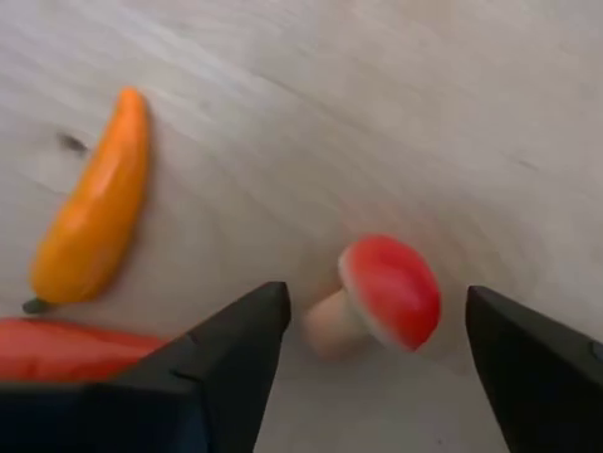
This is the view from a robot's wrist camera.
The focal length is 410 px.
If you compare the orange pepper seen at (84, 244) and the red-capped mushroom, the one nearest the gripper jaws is the red-capped mushroom.
